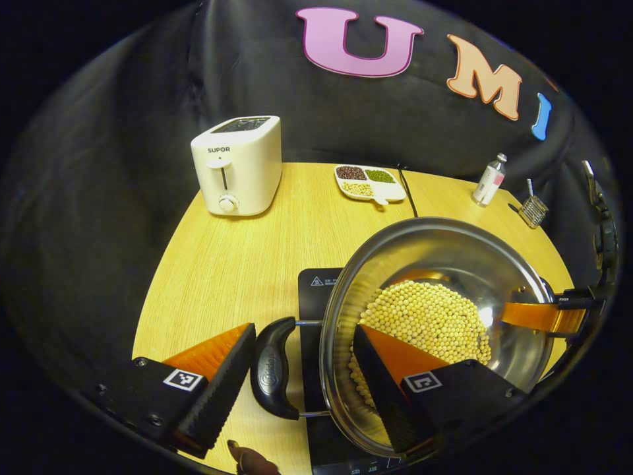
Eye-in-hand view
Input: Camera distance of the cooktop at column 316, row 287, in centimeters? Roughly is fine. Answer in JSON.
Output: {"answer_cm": 22}
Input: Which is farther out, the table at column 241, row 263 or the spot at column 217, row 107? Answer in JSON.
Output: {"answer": "spot at column 217, row 107"}
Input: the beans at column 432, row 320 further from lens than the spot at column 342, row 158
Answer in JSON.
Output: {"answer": false}
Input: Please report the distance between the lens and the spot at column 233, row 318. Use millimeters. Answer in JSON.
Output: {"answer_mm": 222}
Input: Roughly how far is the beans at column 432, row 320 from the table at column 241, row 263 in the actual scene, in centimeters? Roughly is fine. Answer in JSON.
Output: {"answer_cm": 25}
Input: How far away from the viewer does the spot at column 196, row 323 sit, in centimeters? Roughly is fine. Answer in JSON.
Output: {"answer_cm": 21}
